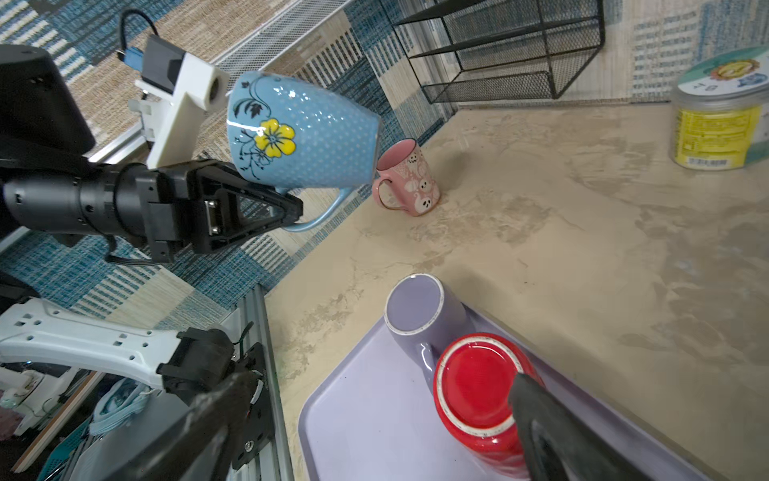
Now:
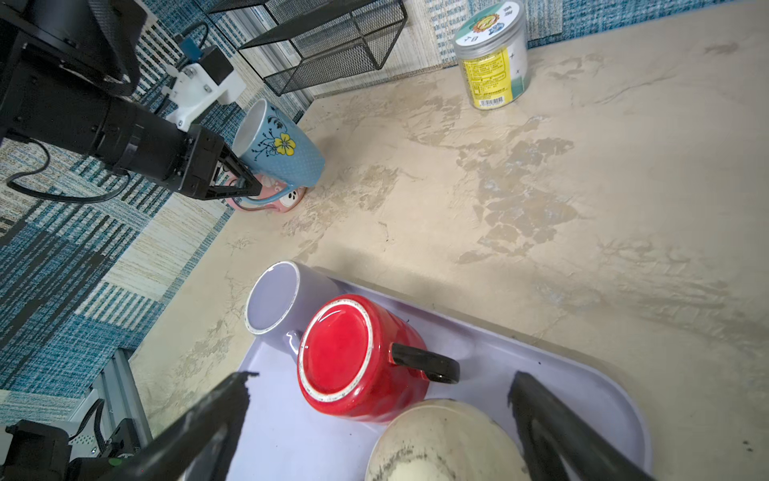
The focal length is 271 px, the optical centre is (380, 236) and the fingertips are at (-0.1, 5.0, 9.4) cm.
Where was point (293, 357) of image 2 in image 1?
[422, 367]
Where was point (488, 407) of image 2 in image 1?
out of view
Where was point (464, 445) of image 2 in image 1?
out of view
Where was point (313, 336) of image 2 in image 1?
[454, 360]
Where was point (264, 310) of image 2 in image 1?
[404, 313]
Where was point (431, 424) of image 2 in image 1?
out of view
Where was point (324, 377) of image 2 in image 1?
[461, 405]
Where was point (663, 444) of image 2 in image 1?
out of view
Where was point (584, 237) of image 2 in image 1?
out of view
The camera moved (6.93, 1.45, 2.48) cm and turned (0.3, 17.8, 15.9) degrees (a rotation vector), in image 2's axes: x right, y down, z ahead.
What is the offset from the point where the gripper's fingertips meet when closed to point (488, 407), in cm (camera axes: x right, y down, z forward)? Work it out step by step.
Match in image 1: out of view, so can't triangulate
Depth by eye ≈ 20.9 cm
Right of the camera ≈ 8.4 cm
Down from the camera ≈ 12.4 cm
From the fingertips = (right, down, depth) − fingertips = (8.4, 12.4, 20.9) − (-0.1, 5.0, 9.4) = (8.5, 7.4, 11.5) cm
Would the fingertips close on that exact spot? no
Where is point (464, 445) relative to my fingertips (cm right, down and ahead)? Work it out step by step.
Match in image 1: out of view, so can't triangulate
Depth by eye ≈ 13.9 cm
Right of the camera ≈ 4.4 cm
Down from the camera ≈ 10.1 cm
From the fingertips = (right, down, depth) − fingertips = (4.4, 10.1, 13.9) − (-0.1, 5.0, 9.4) = (4.5, 5.1, 4.5) cm
Would the fingertips close on that exact spot? no
